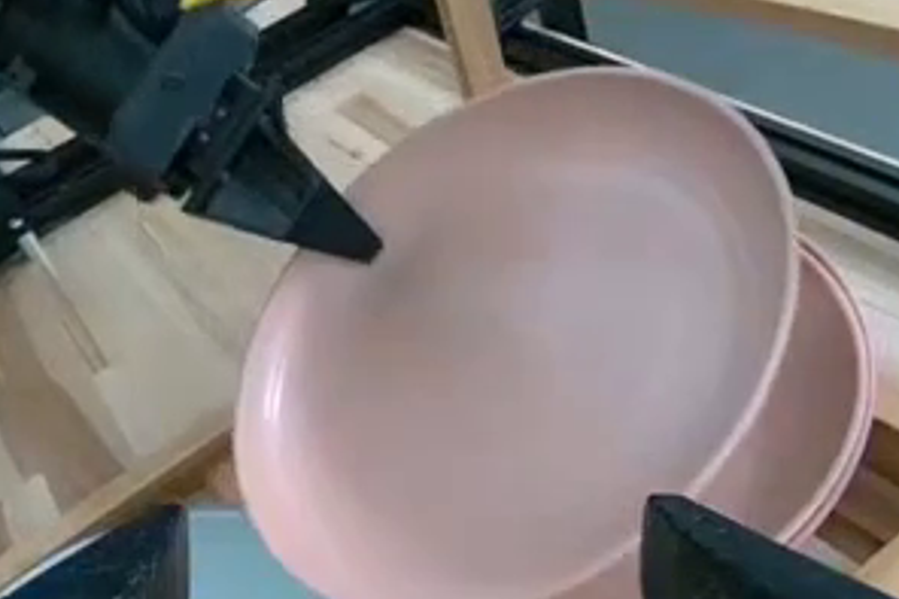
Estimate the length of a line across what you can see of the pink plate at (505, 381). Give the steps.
True size ~ 19.6 cm
Edges: (283, 558), (751, 129)
Size in pixels = sqrt((751 - 283)**2 + (558 - 129)**2) = 635 px
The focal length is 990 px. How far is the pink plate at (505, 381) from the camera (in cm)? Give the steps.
Depth = focal length * true size / size in pixels = 990 * 19.6 / 635 = 30.6 cm
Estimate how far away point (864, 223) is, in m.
0.430
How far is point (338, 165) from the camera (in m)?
0.613
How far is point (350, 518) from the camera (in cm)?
33.1
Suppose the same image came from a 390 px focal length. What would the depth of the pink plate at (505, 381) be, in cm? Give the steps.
Depth = focal length * true size / size in pixels = 390 * 19.6 / 635 = 12.0 cm
